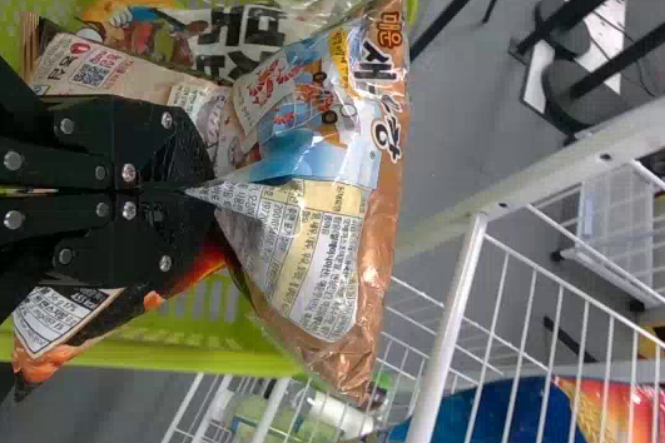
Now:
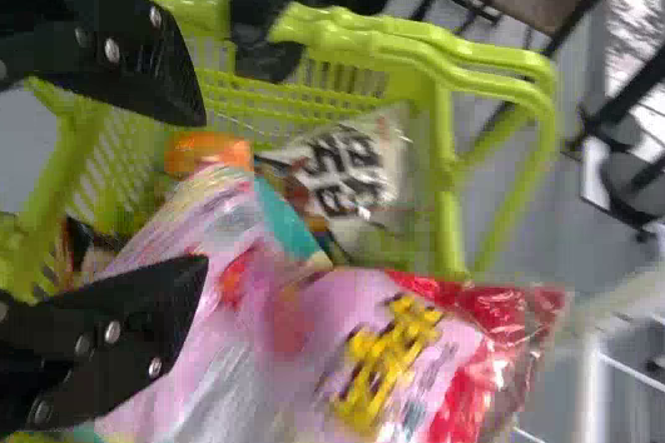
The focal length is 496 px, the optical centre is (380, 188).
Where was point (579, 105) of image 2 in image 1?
[535, 6]
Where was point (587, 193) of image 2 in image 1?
[526, 95]
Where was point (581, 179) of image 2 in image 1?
[524, 82]
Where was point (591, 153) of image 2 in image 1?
[537, 56]
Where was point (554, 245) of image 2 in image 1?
[488, 143]
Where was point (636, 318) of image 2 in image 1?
[514, 207]
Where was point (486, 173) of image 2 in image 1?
[434, 66]
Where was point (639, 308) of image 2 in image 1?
[516, 199]
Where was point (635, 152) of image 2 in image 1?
[580, 60]
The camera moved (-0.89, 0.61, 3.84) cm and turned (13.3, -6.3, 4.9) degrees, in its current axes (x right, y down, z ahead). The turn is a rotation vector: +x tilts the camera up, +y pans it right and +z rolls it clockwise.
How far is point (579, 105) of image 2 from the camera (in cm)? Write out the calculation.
Same point in image 1: (535, 6)
Lens distortion: small
With the camera's turn undone = (535, 6) rotated by (-13.3, 6.3, -4.9) degrees = (575, 110)
Parallax in y = 110 - 105 = 5 px, too small to triangulate
Estimated depth: about 220.2 cm
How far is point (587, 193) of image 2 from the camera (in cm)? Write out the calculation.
Same point in image 1: (526, 95)
Lens distortion: small
With the camera's turn undone = (526, 95) rotated by (-13.3, 6.3, -4.9) degrees = (580, 195)
Parallax in x = 580 - 587 = -7 px, too small to triangulate
Estimated depth: about 185.7 cm
